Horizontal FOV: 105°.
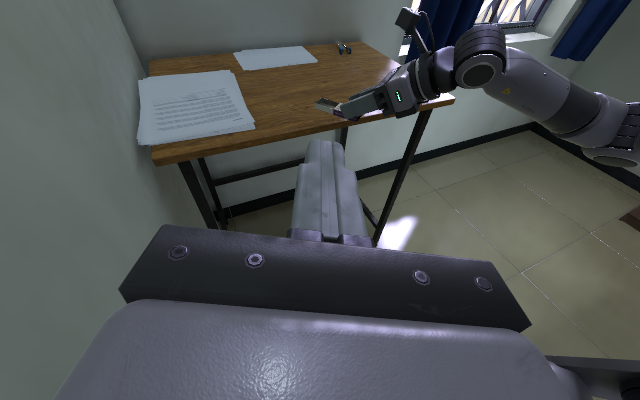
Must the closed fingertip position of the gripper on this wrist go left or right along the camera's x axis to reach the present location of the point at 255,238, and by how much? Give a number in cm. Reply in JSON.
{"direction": "left", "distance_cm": 1.8}

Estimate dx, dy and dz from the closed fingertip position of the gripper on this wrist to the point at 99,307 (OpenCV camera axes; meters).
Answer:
(-0.199, 0.120, 0.072)

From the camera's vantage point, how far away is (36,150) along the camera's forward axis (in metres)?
0.206

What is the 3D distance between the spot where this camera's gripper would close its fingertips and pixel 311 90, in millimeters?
577

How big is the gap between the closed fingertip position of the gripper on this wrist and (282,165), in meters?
1.066

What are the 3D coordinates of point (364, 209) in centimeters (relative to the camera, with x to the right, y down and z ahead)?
(22.0, 4.7, 123.3)

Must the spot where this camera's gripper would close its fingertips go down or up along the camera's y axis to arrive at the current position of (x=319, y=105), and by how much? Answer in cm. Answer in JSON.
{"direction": "up", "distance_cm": 16.6}

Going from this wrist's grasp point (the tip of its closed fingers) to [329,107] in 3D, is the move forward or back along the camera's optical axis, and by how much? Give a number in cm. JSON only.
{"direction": "forward", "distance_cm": 36.4}

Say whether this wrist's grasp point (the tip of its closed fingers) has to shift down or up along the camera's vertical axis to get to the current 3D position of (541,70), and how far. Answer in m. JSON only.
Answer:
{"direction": "up", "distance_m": 0.149}

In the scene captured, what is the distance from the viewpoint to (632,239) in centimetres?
139.5

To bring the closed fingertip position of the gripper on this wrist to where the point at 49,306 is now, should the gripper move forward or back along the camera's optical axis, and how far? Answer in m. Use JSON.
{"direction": "forward", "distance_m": 0.021}

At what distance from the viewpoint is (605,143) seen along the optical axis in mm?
379

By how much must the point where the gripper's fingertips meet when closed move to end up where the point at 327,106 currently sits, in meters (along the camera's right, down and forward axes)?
(0.014, -0.171, 0.367)

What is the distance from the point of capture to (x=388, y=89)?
38.4cm

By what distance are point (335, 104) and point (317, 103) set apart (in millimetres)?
37

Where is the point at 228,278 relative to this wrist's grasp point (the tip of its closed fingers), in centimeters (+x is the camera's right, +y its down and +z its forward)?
(-2.2, 4.1, -9.6)

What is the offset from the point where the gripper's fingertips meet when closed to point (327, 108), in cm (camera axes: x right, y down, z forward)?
(1.4, -15.9, 34.5)

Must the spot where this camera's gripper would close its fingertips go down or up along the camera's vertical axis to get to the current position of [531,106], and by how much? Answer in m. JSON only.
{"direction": "up", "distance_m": 0.112}

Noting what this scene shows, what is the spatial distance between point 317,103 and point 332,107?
32mm

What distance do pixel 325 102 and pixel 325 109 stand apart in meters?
0.032
